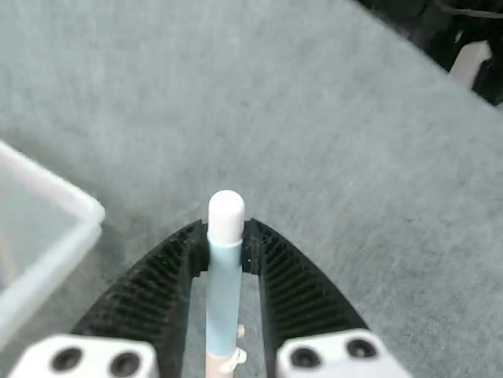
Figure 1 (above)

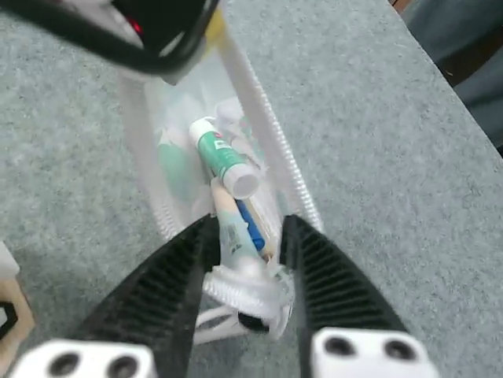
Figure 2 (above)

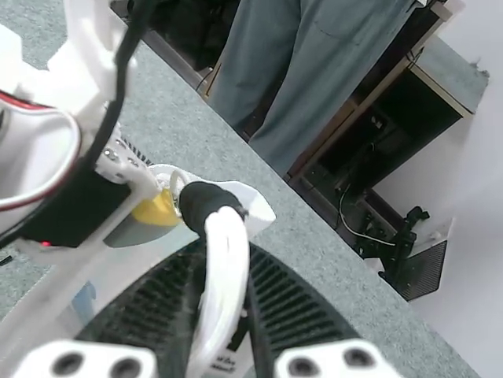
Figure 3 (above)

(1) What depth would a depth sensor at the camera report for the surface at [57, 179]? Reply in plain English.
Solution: Somewhere near 15.4 cm.
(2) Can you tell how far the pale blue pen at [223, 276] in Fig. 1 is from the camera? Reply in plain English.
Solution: 13.6 cm, roughly.
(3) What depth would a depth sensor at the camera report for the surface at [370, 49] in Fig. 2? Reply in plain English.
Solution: Looks like 34.7 cm.
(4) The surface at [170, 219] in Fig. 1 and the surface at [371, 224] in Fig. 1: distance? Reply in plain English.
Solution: It's about 18.2 cm.
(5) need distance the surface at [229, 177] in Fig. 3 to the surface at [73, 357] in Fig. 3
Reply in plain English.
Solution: ~48.5 cm
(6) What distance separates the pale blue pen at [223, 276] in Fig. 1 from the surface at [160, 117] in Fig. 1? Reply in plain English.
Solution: About 21.5 cm apart.
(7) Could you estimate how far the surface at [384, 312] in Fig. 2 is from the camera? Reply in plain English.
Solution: Around 8.8 cm.
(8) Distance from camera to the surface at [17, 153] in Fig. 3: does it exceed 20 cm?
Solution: No.
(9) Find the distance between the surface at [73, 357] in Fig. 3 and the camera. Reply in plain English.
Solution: 7.3 cm or so.
